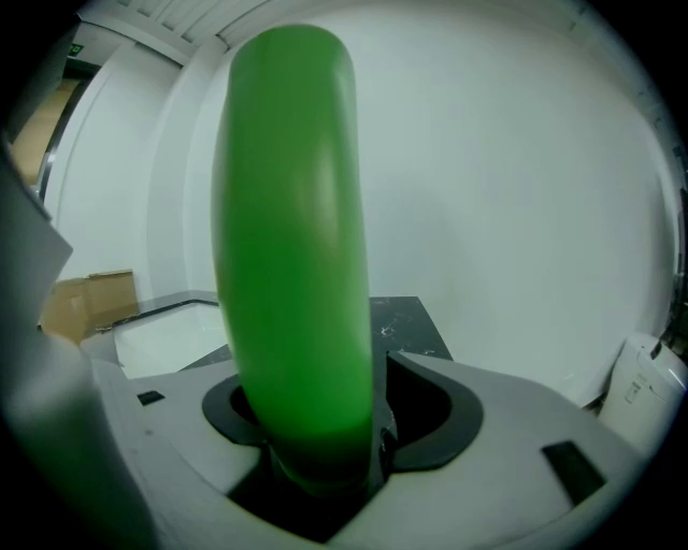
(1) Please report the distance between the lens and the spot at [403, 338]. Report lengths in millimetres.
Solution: about 192 millimetres
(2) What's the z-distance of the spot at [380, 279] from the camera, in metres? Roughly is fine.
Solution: about 0.40 metres
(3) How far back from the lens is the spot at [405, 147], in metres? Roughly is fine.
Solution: about 0.33 metres
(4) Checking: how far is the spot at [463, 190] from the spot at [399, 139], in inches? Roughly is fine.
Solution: about 8 inches
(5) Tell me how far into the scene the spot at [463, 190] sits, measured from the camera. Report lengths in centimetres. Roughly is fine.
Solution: about 31 centimetres
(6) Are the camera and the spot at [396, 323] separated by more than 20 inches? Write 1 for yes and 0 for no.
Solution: 0
